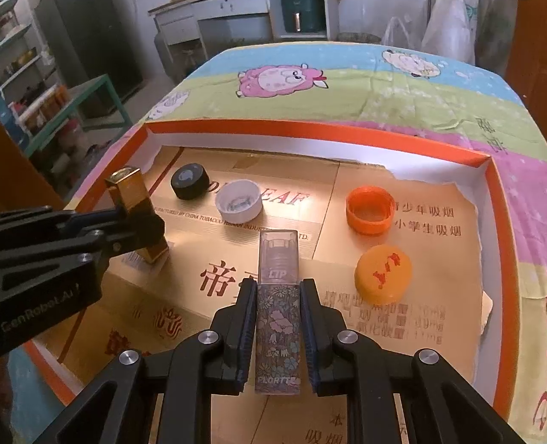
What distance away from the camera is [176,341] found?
131 millimetres

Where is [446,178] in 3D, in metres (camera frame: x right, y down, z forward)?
(0.122, -0.030, 0.156)

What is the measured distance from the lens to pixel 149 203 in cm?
14.3

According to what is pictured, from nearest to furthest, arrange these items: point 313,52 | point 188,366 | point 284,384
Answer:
point 188,366 → point 284,384 → point 313,52

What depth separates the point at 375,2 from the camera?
117.2 centimetres

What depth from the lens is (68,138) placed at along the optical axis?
1380 mm

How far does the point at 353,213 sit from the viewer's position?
15.7 cm

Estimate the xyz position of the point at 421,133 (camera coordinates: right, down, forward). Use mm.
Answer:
(134, -80, 203)

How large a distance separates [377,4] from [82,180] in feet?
7.029

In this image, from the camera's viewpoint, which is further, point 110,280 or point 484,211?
point 110,280

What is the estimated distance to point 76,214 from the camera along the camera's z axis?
0.410ft

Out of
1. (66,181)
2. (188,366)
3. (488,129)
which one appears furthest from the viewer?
(66,181)

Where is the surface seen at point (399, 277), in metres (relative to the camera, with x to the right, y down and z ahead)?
(0.061, 0.027, 0.116)

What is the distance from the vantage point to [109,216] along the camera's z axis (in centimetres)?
13.8

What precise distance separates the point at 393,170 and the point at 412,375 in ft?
0.481

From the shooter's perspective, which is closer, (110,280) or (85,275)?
(85,275)

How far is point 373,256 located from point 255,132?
0.129m

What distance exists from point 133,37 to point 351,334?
2967mm

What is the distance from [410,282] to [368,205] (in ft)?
0.177

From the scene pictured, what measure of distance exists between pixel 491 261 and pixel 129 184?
21.1 cm

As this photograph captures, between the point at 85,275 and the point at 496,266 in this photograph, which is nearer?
the point at 85,275

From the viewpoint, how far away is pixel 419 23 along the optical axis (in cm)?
115.7

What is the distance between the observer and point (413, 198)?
0.158 metres
